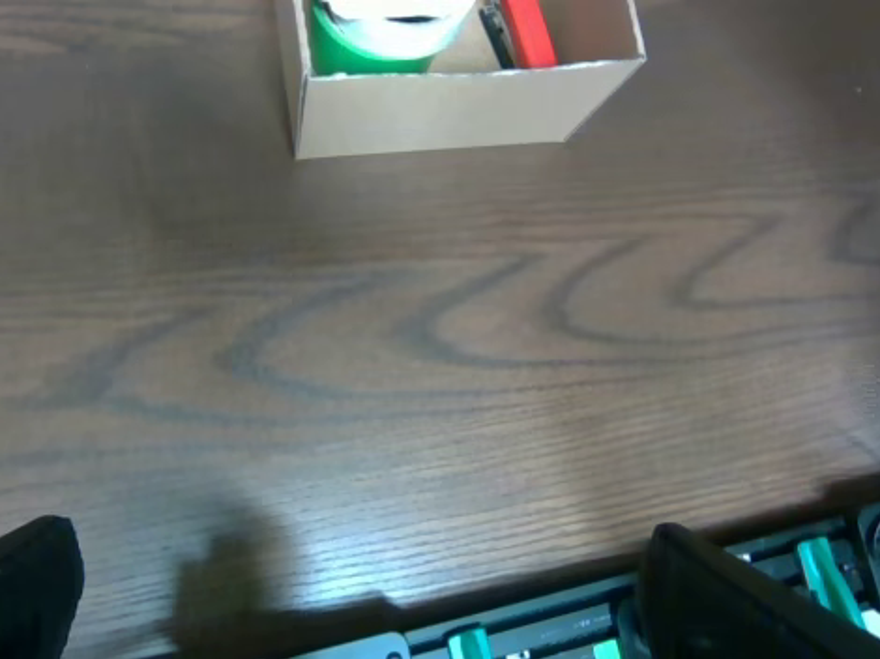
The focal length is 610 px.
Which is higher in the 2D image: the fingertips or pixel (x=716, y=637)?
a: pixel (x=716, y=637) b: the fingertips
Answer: b: the fingertips
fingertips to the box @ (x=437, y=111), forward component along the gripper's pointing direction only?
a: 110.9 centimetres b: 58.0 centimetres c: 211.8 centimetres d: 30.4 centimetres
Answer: d: 30.4 centimetres
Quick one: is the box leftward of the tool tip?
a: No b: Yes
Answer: a: No
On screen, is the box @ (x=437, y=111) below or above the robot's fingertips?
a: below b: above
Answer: b: above
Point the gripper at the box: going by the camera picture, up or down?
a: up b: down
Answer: a: up
